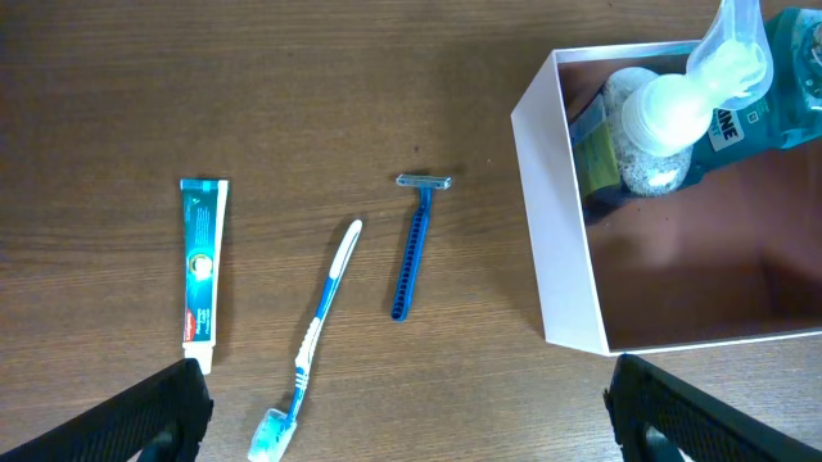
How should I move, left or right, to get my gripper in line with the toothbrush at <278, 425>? left
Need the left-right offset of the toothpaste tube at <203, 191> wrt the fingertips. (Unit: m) 0.160 m left
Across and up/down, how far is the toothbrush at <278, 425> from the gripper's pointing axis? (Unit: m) 0.093 m left / 0.177 m down
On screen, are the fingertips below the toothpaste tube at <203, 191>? yes
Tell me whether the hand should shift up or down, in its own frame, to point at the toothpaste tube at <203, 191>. down
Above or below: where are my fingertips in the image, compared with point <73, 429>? above
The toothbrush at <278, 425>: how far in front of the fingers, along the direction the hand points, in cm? 13.0 cm
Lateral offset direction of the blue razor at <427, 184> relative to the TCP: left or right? right
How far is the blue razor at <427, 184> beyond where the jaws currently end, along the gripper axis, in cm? 24.2 cm
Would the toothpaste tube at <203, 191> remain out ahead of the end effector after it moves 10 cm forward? yes
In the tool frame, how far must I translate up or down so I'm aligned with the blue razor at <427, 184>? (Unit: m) 0.039 m down
